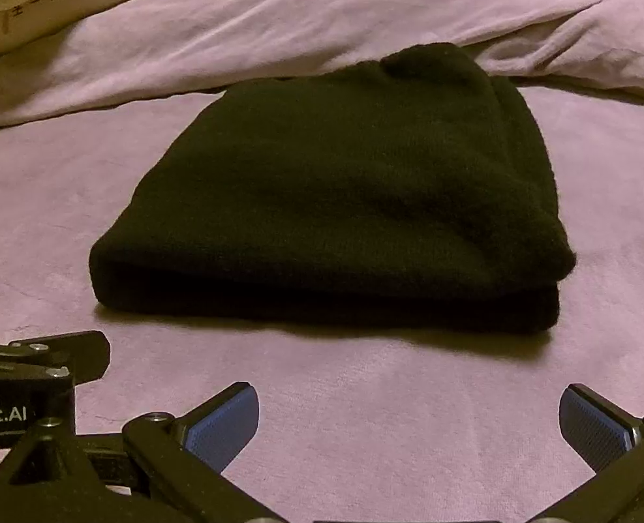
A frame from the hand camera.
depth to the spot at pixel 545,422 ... 7.7 inches.
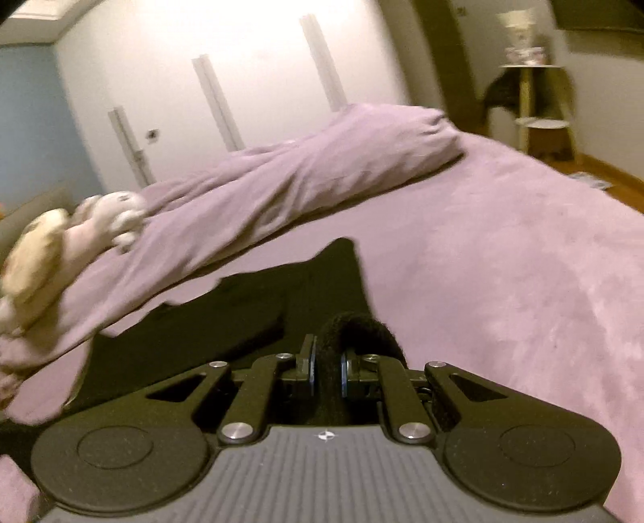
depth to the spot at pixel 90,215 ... 26.3 inches.
